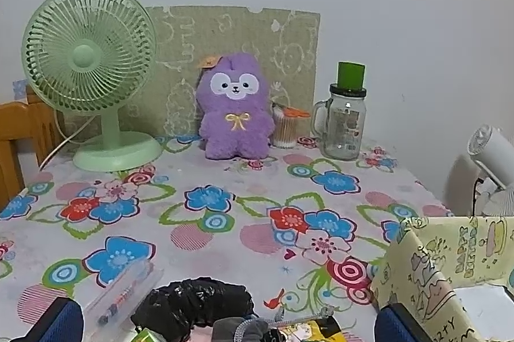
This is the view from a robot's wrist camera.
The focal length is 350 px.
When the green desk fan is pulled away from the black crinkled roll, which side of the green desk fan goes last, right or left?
Right
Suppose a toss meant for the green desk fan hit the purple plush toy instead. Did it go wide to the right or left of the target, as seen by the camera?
Right
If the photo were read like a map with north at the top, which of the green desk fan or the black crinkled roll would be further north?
The green desk fan
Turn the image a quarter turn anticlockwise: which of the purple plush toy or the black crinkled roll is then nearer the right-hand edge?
The black crinkled roll
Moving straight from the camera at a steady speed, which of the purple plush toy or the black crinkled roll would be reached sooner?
The black crinkled roll
